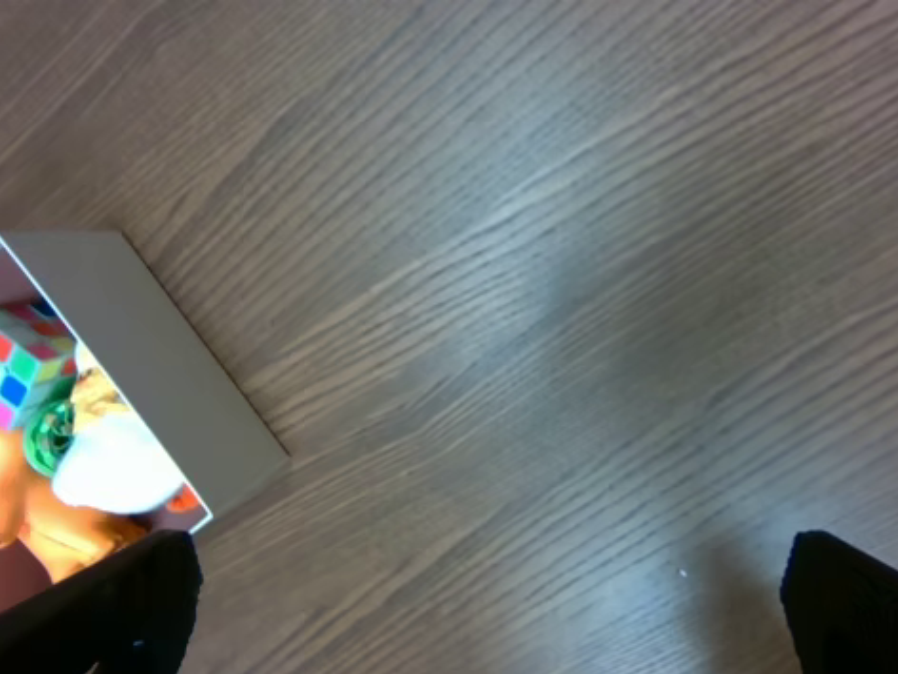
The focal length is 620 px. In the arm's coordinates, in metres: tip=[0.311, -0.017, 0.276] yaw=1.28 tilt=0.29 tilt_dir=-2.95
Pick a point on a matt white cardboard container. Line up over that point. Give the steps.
Matt white cardboard container: at (71, 267)
Where the gripper would land: (548, 315)
Error right in the image ~ -0.271 m
Error up in the image ~ 0.030 m
Image right, in the arm's axes = (cos(yaw), sin(yaw)) = (cos(1.28), sin(1.28)) = (0.287, 0.958)
Image up, in the arm's axes = (-sin(yaw), cos(yaw)) = (-0.958, 0.287)
Move = error right * image right + error up * image up = -0.271 * (0.287, 0.958) + 0.030 * (-0.958, 0.287) = (-0.107, -0.251) m
New position = tip + move = (0.311, -0.017) + (-0.107, -0.251) = (0.204, -0.268) m
Length of the move = sqrt((-0.107)**2 + (-0.251)**2) = 0.273 m
Lined up to begin with (within 0.02 m)? 0.273 >= 0.02, so no
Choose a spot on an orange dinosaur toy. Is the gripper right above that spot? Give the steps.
Orange dinosaur toy: at (71, 535)
Where the gripper would land: (548, 315)
Error right in the image ~ -0.296 m
Error up in the image ~ -0.141 m
Image right, in the arm's axes = (cos(yaw), sin(yaw)) = (cos(1.28), sin(1.28)) = (0.287, 0.958)
Image up, in the arm's axes = (-sin(yaw), cos(yaw)) = (-0.958, 0.287)
Move = error right * image right + error up * image up = -0.296 * (0.287, 0.958) + (-0.141) * (-0.958, 0.287) = (0.050, -0.324) m
New position = tip + move = (0.311, -0.017) + (0.050, -0.324) = (0.361, -0.341) m
Length of the move = sqrt(0.050**2 + (-0.324)**2) = 0.328 m
Lined up (within 0.02 m)? 0.328 >= 0.02, so no
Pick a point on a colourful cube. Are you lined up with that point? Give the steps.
Colourful cube: at (12, 368)
Where the gripper would land: (548, 315)
Error right in the image ~ -0.324 m
Error up in the image ~ -0.033 m
Image right, in the arm's axes = (cos(yaw), sin(yaw)) = (cos(1.28), sin(1.28)) = (0.287, 0.958)
Image up, in the arm's axes = (-sin(yaw), cos(yaw)) = (-0.958, 0.287)
Move = error right * image right + error up * image up = -0.324 * (0.287, 0.958) + (-0.033) * (-0.958, 0.287) = (-0.061, -0.320) m
New position = tip + move = (0.311, -0.017) + (-0.061, -0.320) = (0.250, -0.337) m
Length of the move = sqrt((-0.061)**2 + (-0.320)**2) = 0.326 m
Lined up (within 0.02 m)? 0.326 >= 0.02, so no
